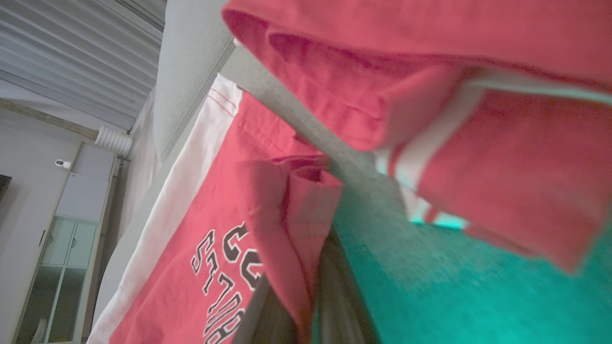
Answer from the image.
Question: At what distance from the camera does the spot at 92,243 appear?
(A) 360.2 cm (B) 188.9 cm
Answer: (B)

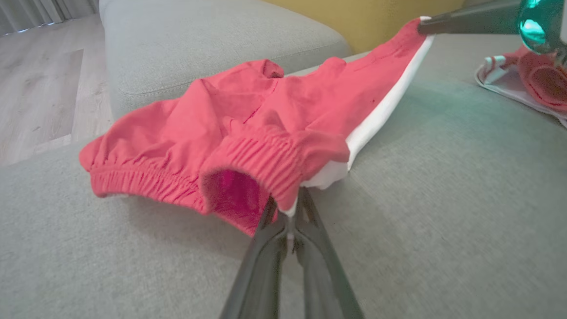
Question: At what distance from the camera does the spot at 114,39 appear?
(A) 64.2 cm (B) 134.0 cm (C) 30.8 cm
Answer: (A)

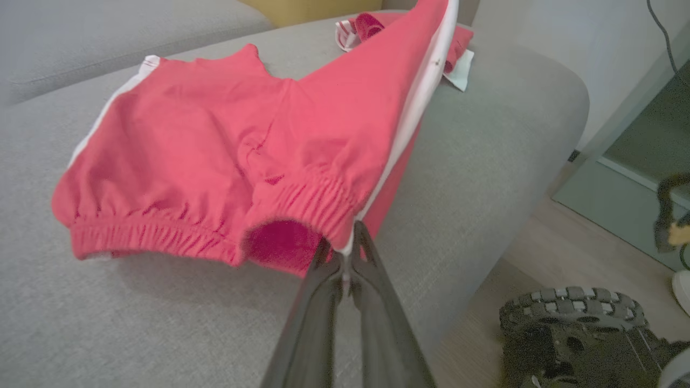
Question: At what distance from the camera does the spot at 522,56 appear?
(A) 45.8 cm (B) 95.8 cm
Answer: (A)

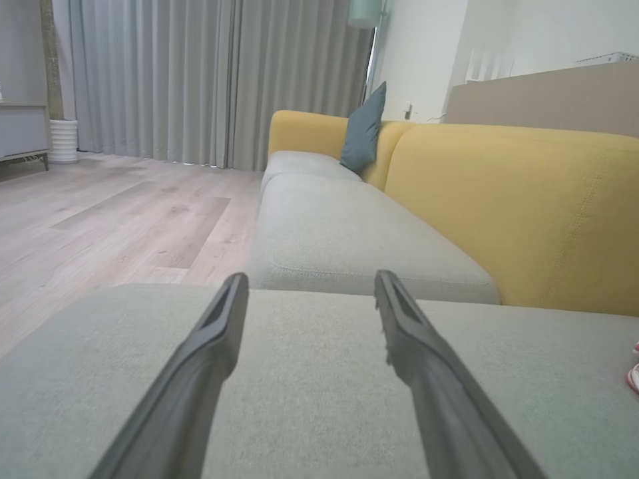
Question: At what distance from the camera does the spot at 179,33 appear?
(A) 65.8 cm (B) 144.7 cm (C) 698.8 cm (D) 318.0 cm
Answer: (D)

